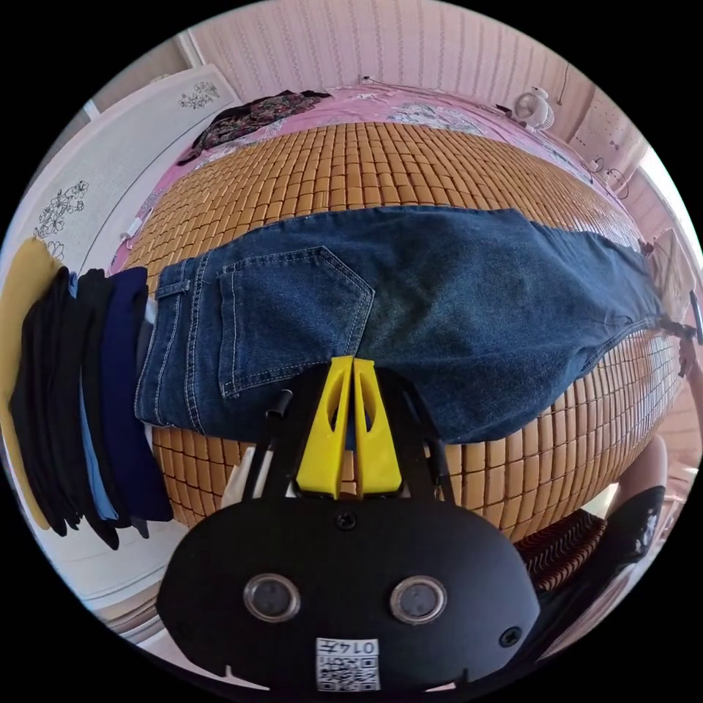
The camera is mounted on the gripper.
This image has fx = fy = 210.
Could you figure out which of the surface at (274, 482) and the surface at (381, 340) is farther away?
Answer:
The surface at (381, 340).
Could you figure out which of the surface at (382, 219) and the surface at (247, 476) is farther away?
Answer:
The surface at (382, 219).
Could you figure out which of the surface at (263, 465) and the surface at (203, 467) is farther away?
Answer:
The surface at (203, 467).
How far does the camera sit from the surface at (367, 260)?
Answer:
Approximately 0.177 m.
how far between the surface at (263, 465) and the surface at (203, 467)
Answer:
Approximately 0.185 m.
